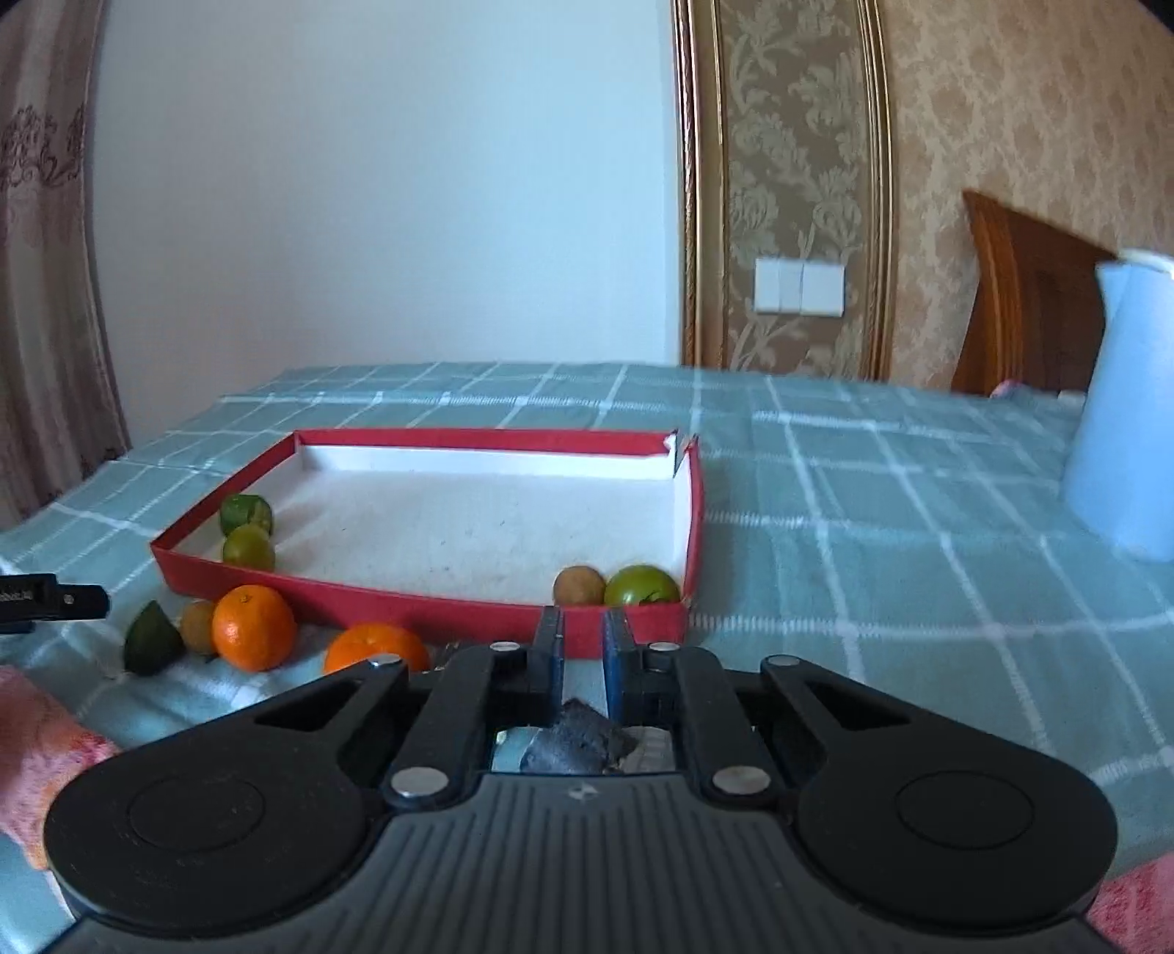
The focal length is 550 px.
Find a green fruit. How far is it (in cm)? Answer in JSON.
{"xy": [637, 584], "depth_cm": 24.1}
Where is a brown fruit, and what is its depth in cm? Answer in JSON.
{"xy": [577, 588], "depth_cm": 25.1}
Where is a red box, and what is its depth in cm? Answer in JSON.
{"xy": [588, 494], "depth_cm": 37.4}
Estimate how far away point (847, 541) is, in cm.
31.8
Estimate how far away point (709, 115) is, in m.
0.713
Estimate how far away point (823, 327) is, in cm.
88.3
